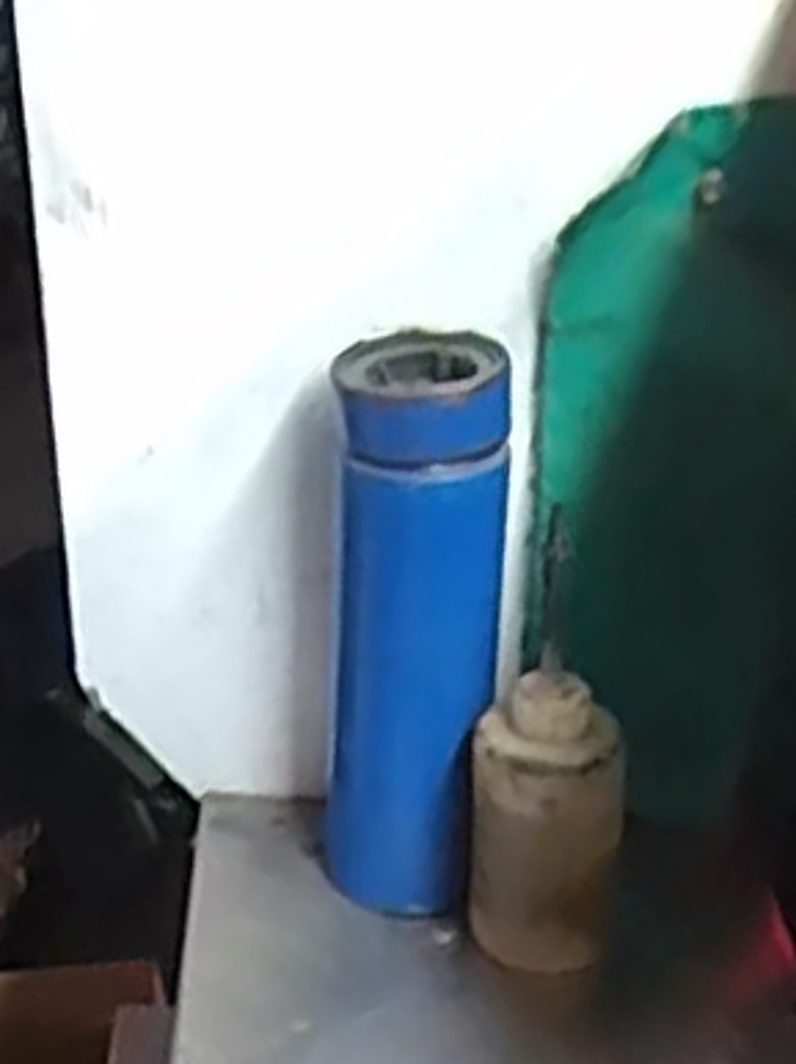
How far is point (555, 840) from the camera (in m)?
0.61
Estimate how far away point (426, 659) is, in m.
0.62
